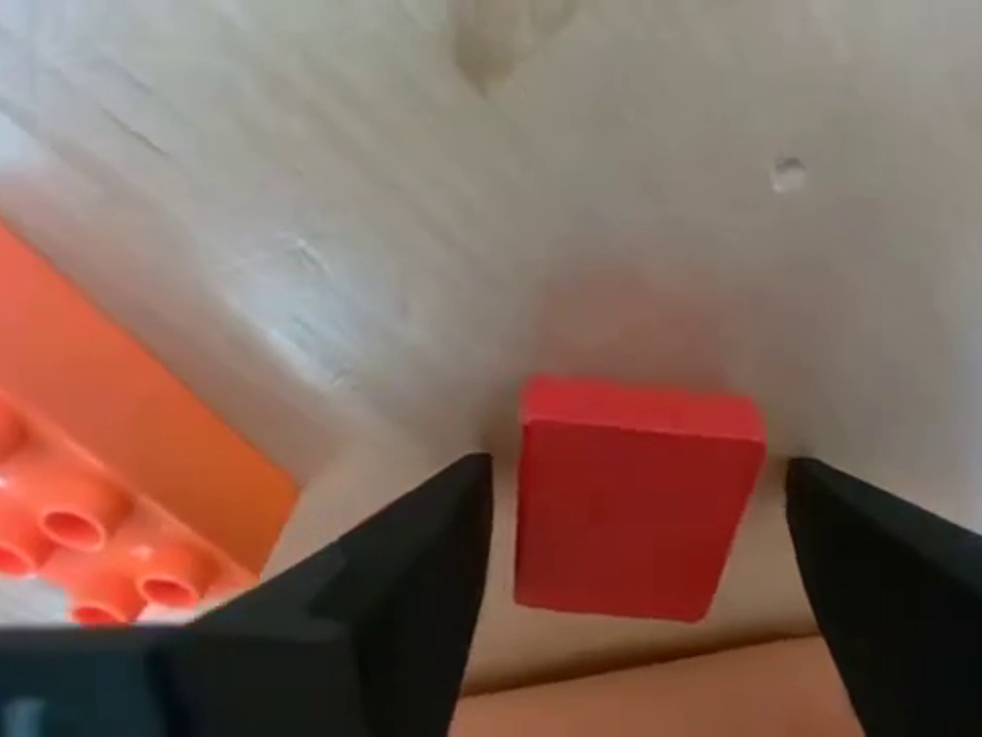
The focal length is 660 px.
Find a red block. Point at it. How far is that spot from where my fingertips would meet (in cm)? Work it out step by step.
Where the fingertips would meet: pixel (648, 476), depth ≈ 10.9 cm
Red block: pixel (643, 457), depth ≈ 8.8 cm
Ahead = object depth - fingertip depth = 8.8 - 10.9 = -2.1 cm
Right of the fingertips ≈ -0.3 cm
Down from the fingertips ≈ -0.6 cm
Total distance = √(ahead² + right² + down²) = √((-2.1)² + (-0.3)² + (-0.6)²) = 2.2 cm
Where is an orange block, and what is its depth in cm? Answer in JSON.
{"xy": [111, 498], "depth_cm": 9.3}
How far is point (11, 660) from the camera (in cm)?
3.3
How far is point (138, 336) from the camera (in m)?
0.10
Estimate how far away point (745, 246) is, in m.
0.09
